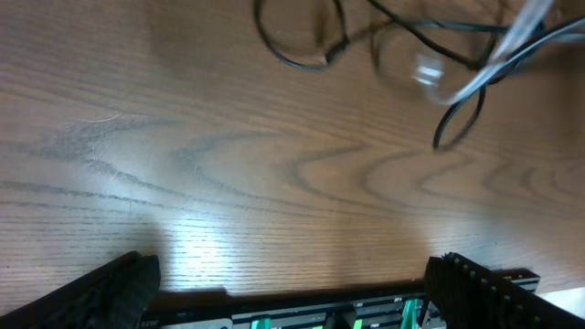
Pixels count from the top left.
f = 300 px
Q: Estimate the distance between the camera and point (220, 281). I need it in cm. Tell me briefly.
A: About 33.8 centimetres.
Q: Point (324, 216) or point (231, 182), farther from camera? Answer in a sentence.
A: The more distant is point (324, 216).
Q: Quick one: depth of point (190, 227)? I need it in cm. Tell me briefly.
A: About 30.8 centimetres.
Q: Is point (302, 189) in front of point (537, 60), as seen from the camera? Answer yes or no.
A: yes
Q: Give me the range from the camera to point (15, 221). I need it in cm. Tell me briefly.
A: 25.0 centimetres.
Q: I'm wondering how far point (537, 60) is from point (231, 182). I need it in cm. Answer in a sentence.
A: It's about 47.6 centimetres.
